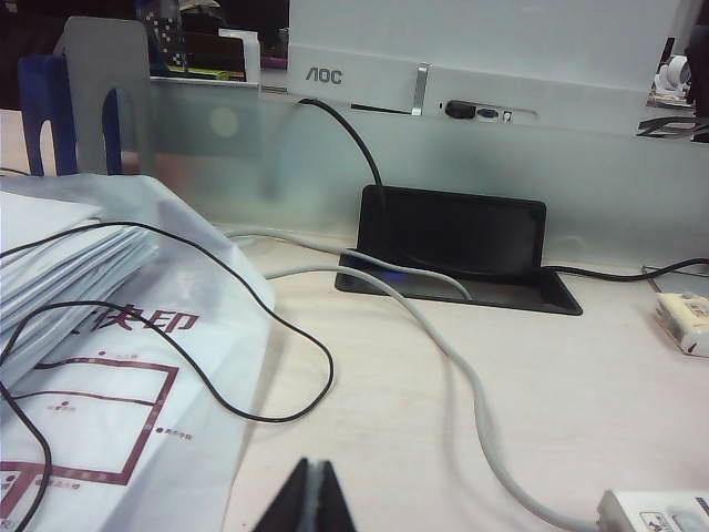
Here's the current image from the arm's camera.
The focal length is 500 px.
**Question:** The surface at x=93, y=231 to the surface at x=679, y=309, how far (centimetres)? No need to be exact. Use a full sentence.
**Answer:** The vector from the surface at x=93, y=231 to the surface at x=679, y=309 has a length of 54 centimetres.

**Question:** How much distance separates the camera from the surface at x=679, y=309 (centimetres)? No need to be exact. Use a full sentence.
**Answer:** The surface at x=679, y=309 appears at a camera distance of 50 centimetres.

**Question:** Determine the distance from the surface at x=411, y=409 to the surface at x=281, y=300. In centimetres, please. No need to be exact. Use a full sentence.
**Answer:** The distance from the surface at x=411, y=409 to the surface at x=281, y=300 is 19 centimetres.

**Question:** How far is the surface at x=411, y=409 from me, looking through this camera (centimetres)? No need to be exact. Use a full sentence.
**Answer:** Measured from the camera, the surface at x=411, y=409 is 37 centimetres away.

